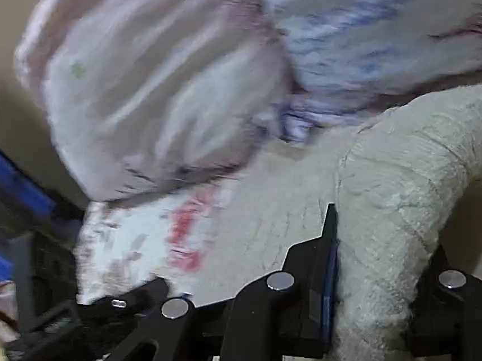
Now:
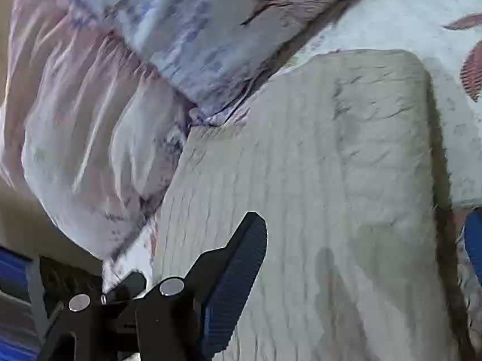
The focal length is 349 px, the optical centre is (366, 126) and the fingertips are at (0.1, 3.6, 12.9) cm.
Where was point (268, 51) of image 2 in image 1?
[435, 75]
